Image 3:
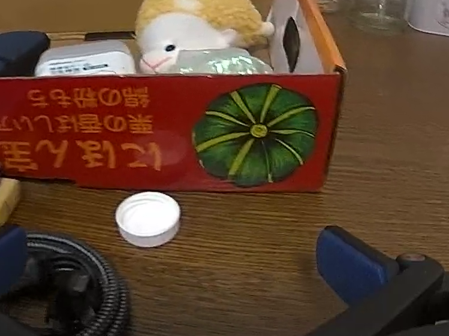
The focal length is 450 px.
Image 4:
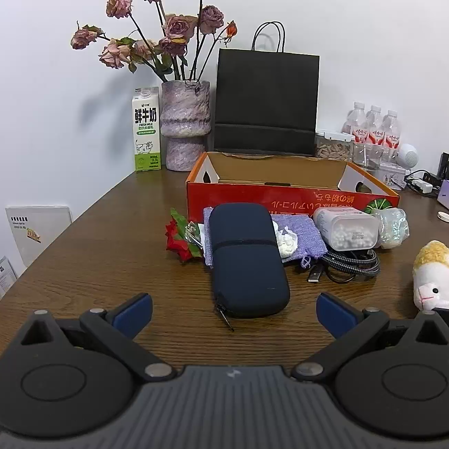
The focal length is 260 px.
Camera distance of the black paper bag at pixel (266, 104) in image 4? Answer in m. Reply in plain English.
Along the camera's viewing axis, the black paper bag at pixel (266, 104) in image 4 is 0.587 metres out.
